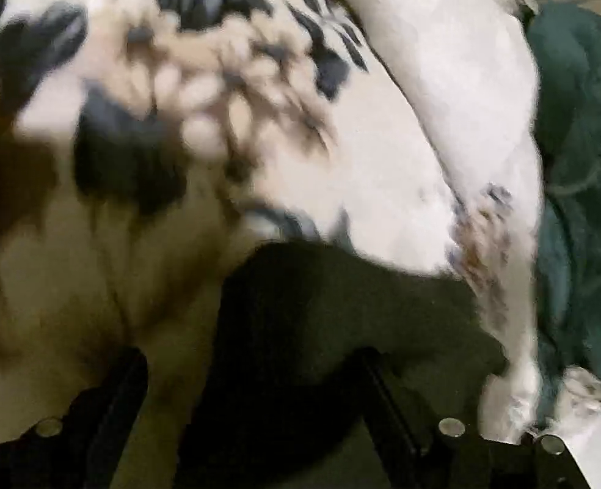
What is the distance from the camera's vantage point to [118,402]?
0.273 ft

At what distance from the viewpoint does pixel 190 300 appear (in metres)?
0.14

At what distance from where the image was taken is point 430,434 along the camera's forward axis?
0.08 m

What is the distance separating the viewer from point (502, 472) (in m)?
0.07

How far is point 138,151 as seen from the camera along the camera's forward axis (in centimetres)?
12.7

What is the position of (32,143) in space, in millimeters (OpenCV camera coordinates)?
(-88, -35, 98)

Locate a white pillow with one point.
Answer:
(435, 40)

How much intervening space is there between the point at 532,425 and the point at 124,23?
849 mm

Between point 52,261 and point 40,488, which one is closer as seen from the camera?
point 40,488

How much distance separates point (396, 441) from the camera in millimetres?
86

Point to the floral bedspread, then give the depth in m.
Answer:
(123, 21), 0.124 m

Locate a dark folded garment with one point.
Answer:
[325,345]

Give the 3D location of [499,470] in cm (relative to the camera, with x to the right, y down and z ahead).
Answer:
(5.0, 5.3, 6.9)

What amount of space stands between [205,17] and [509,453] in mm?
202

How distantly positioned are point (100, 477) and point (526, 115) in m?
0.42

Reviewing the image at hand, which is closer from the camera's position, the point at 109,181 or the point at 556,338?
the point at 109,181

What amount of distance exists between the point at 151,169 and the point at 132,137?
1.4cm

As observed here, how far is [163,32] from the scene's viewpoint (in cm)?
13.6

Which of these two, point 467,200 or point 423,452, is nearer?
point 423,452

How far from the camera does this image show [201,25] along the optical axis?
150mm
